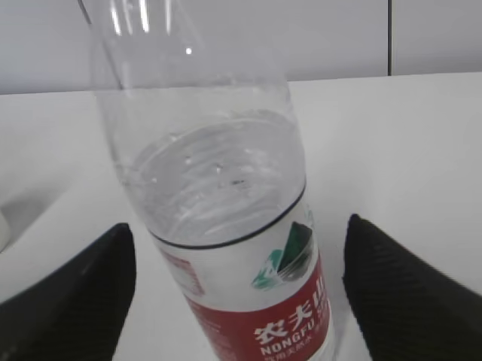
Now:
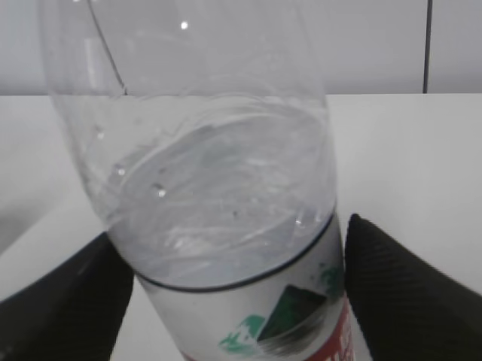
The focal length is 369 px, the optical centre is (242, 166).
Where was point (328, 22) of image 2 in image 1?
[305, 16]
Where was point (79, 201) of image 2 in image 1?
[93, 183]
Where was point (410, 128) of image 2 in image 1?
[377, 106]
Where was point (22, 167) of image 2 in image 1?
[33, 158]
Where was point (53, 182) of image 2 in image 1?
[65, 168]
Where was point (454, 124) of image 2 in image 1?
[414, 100]
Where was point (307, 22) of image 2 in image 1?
[286, 17]
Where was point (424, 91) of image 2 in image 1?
[389, 73]
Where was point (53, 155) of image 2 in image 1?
[62, 146]
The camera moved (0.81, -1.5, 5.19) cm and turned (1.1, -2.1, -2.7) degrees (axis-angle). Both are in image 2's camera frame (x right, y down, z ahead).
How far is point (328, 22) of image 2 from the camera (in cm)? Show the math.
In image 1: (305, 16)
Lens distortion: small
Corrected for the turn = (305, 16) rotated by (-1.1, 2.1, 2.7) degrees = (325, 27)
Shift in y = 27 - 22 = 5 px, too small to triangulate
Depth by eye ~ 38.7 cm
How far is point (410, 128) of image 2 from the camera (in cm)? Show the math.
In image 1: (377, 106)
Lens distortion: small
Corrected for the turn = (377, 106) rotated by (-1.1, 2.1, 2.7) degrees = (395, 119)
Shift in x = 395 - 410 = -15 px
Pixels from centre = 395 - 242 = 153 px
Depth = (focal length * move right - pixels from centre * move ahead) / shift = (369 * 0.81 - 153 * 5.19) / (-15) = (298.89 - 794.07) / (-15) = -495.18 / (-15) = 33.0 cm
